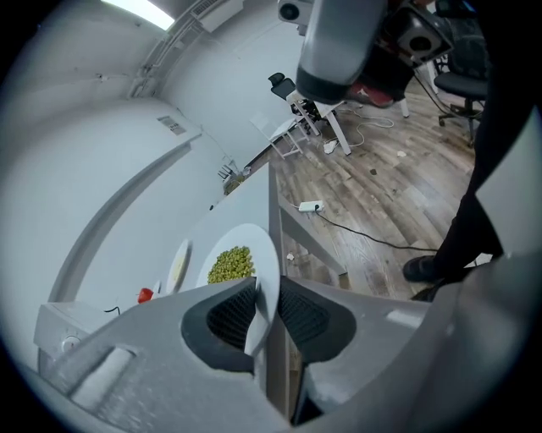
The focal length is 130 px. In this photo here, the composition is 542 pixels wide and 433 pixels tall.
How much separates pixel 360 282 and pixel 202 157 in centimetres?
305.0

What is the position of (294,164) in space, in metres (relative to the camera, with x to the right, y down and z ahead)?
(0.373, -0.725, 1.769)

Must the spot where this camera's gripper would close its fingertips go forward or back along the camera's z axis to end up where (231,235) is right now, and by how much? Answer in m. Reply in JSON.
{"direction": "forward", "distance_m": 0.062}

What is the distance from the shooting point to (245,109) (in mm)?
2349

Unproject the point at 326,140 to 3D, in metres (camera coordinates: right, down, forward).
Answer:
(0.799, -1.018, 1.542)

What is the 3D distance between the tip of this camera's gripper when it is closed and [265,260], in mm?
17

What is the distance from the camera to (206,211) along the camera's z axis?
1863 mm

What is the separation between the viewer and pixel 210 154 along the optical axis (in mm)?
2640

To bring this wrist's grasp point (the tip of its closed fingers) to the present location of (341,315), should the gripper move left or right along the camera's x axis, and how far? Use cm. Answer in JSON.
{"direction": "right", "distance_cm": 2.7}

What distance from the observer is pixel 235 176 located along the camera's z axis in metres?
2.549

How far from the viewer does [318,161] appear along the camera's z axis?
143.1cm

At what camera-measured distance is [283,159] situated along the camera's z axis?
6.949 ft

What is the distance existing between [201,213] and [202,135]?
88.97 inches

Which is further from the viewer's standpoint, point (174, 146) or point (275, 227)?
point (174, 146)

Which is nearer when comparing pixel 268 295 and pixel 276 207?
pixel 268 295

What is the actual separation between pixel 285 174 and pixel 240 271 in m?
1.780

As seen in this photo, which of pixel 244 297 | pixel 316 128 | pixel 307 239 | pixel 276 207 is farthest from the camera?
pixel 316 128

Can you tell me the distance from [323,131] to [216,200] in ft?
6.989

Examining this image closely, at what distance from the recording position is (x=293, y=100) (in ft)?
4.385

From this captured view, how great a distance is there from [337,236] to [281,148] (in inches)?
85.87

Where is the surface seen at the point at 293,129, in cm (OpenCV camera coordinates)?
(56.5, -192.4, 257.7)

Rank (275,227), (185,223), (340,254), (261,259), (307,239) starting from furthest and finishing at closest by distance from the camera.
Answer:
(185,223) → (340,254) → (307,239) → (275,227) → (261,259)

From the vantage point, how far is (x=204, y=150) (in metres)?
2.535

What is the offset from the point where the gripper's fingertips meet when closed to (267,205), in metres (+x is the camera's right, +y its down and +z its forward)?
(-0.010, -0.065, 0.063)

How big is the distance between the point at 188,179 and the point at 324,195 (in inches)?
78.71

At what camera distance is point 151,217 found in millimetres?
1144

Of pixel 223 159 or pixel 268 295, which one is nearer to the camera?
pixel 268 295
